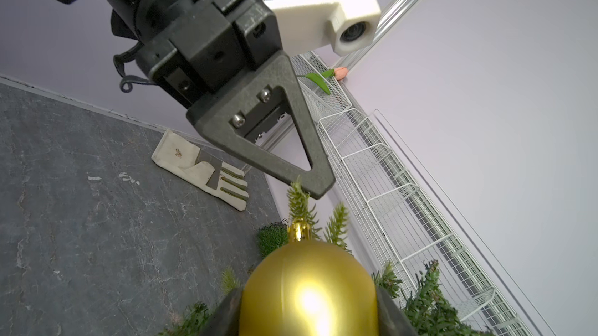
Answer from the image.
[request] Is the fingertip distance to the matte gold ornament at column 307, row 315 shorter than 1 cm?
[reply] No.
